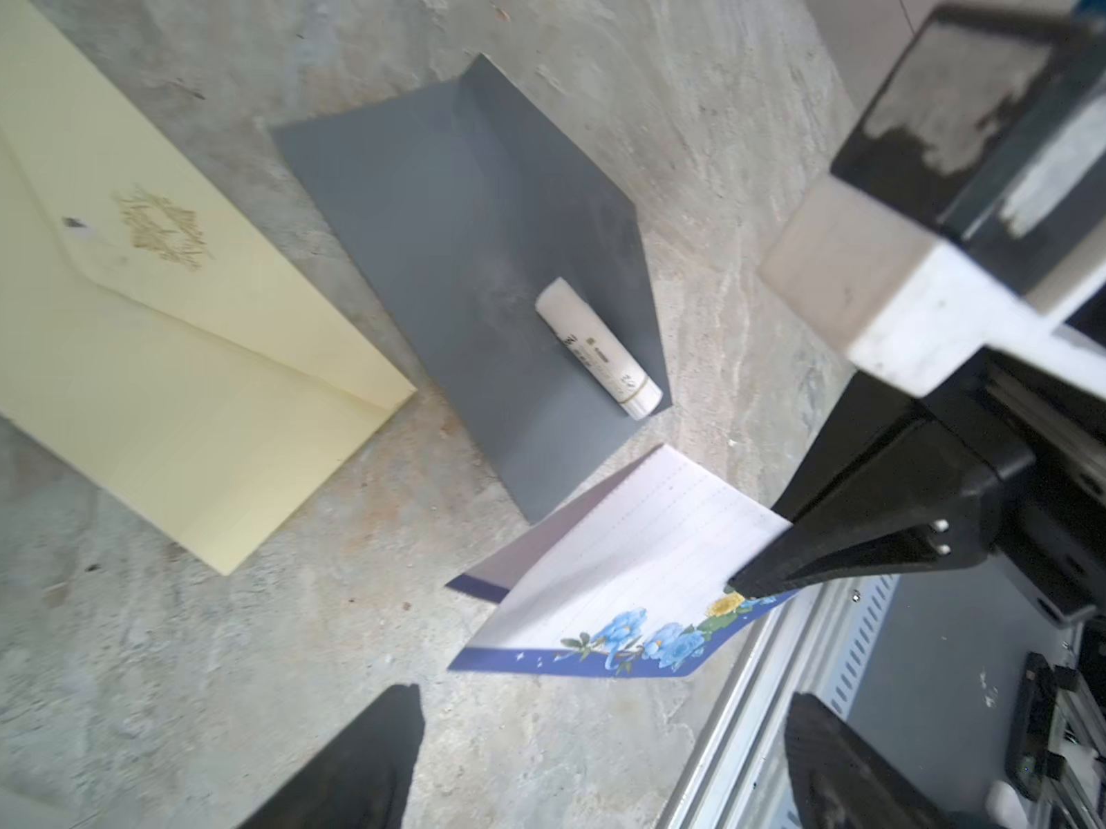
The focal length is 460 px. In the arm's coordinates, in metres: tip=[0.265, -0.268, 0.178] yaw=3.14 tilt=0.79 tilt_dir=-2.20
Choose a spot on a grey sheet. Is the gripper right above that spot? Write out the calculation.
Grey sheet: pixel (467, 251)
Where the gripper would land: (515, 651)
Offset right in the picture ≈ 0.009 m (as if seen from straight overhead; perspective puts the point's pixel left of the landing spot)
Offset up in the picture ≈ 0.174 m
Picture right, in the arm's axes = (cos(yaw), sin(yaw)) = (cos(3.14), sin(3.14)) = (-1.000, 0.002)
Picture up, in the arm's axes = (-sin(yaw), cos(yaw)) = (-0.002, -1.000)
Move = offset right · picture right + offset up · picture up = 0.009 · (-1.000, 0.002) + 0.174 · (-0.002, -1.000) = (-0.009, -0.174) m
Target = tip + move = (0.265, -0.268) + (-0.009, -0.174) = (0.256, -0.442) m
Distance to move = √((-0.009)² + (-0.174)²) = 0.174 m
Lined up (within 0.02 m)? 0.174 ≥ 0.02, so no
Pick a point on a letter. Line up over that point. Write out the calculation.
Letter: pixel (632, 574)
Where the gripper would land: (515, 651)
Offset right in the picture ≈ 0.028 m
Offset up in the picture ≈ 0.020 m
Picture right, in the arm's axes = (cos(yaw), sin(yaw)) = (cos(3.14), sin(3.14)) = (-1.000, 0.002)
Picture up, in the arm's axes = (-sin(yaw), cos(yaw)) = (-0.002, -1.000)
Move = offset right · picture right + offset up · picture up = 0.028 · (-1.000, 0.002) + 0.020 · (-0.002, -1.000) = (-0.028, -0.020) m
Target = tip + move = (0.265, -0.268) + (-0.028, -0.020) = (0.237, -0.288) m
Distance to move = √((-0.028)² + (-0.020)²) = 0.034 m
Lined up to begin with (within 0.02 m)? 0.034 ≥ 0.02, so no
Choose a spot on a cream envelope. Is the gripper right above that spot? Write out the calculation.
Cream envelope: pixel (144, 323)
Where the gripper would land: (515, 651)
Offset right in the picture ≈ -0.117 m
Offset up in the picture ≈ 0.110 m
Picture right, in the arm's axes = (cos(yaw), sin(yaw)) = (cos(3.14), sin(3.14)) = (-1.000, 0.002)
Picture up, in the arm's axes = (-sin(yaw), cos(yaw)) = (-0.002, -1.000)
Move = offset right · picture right + offset up · picture up = -0.117 · (-1.000, 0.002) + 0.110 · (-0.002, -1.000) = (0.117, -0.110) m
Target = tip + move = (0.265, -0.268) + (0.117, -0.110) = (0.382, -0.378) m
Distance to move = √(0.117² + (-0.110)²) = 0.161 m
Lined up (within 0.02 m)? 0.161 ≥ 0.02, so no
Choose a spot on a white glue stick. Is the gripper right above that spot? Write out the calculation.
White glue stick: pixel (601, 347)
Where the gripper would land: (515, 651)
Offset right in the picture ≈ 0.087 m
Offset up in the picture ≈ 0.130 m
Picture right, in the arm's axes = (cos(yaw), sin(yaw)) = (cos(3.14), sin(3.14)) = (-1.000, 0.002)
Picture up, in the arm's axes = (-sin(yaw), cos(yaw)) = (-0.002, -1.000)
Move = offset right · picture right + offset up · picture up = 0.087 · (-1.000, 0.002) + 0.130 · (-0.002, -1.000) = (-0.087, -0.130) m
Target = tip + move = (0.265, -0.268) + (-0.087, -0.130) = (0.178, -0.398) m
Distance to move = √((-0.087)² + (-0.130)²) = 0.156 m
Lined up (within 0.02 m)? 0.156 ≥ 0.02, so no
